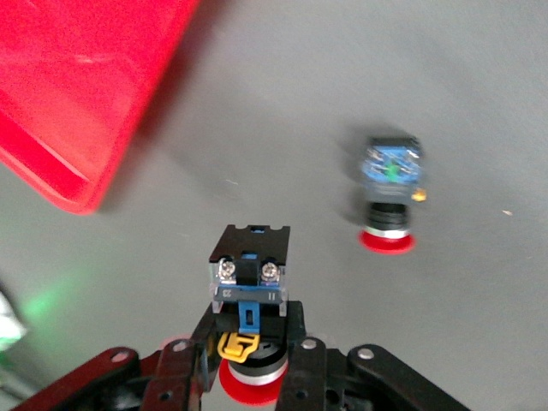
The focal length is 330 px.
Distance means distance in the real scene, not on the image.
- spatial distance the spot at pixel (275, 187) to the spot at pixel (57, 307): 402 millimetres
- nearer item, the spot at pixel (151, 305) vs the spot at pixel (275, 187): the spot at pixel (275, 187)
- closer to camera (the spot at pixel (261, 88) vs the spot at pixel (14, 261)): the spot at pixel (261, 88)
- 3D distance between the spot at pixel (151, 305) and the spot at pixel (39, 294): 200 millimetres
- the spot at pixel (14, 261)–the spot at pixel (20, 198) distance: 124 millimetres
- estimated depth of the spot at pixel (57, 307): 473 millimetres
